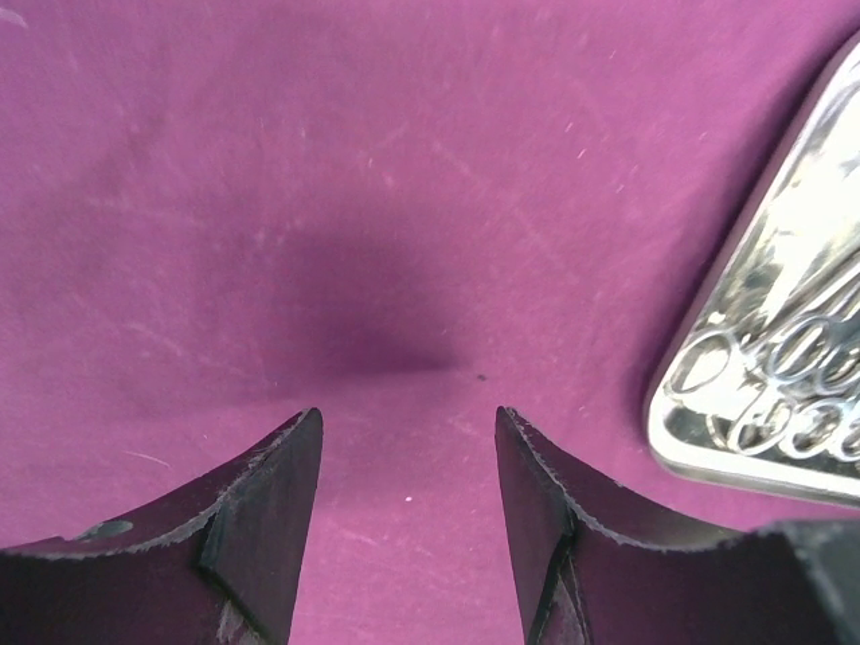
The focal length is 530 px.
Q: Advance the TCP 20 mm along its approach direction: would it remain short of the dark purple cloth wrap at (336, 203)?
A: Yes.
Q: To center the gripper on the dark purple cloth wrap at (336, 203), go left or right?
A: Left.
